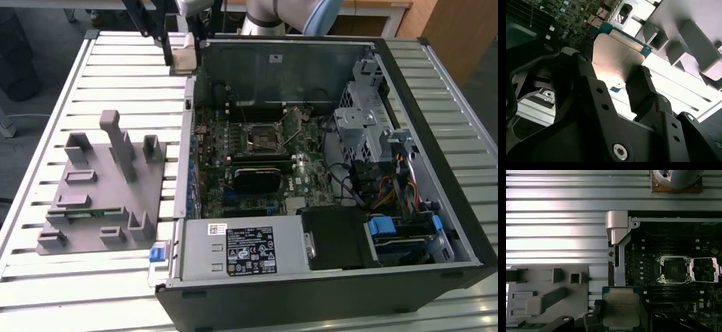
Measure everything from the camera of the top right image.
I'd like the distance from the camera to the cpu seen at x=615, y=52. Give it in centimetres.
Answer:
14.4 centimetres
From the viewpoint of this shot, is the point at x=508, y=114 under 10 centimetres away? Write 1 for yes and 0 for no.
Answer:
1
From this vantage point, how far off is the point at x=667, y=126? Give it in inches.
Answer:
3.6 inches
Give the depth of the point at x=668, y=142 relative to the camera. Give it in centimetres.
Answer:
8.2 centimetres
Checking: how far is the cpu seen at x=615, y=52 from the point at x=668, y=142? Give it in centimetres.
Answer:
8.1 centimetres
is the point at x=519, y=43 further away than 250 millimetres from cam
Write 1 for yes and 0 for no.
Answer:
1
